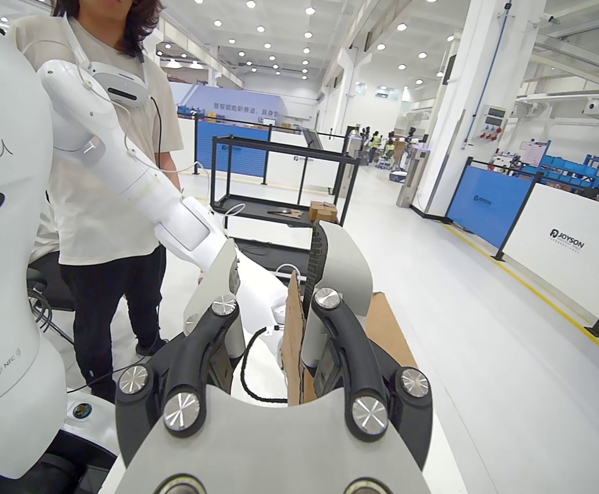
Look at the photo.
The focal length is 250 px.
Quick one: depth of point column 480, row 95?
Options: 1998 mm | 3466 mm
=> 3466 mm
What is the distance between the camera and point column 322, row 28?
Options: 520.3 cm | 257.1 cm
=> 520.3 cm
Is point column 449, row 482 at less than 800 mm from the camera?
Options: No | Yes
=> Yes
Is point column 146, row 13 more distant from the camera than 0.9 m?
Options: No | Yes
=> No
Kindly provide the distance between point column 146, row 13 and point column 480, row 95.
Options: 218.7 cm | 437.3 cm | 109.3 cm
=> 437.3 cm
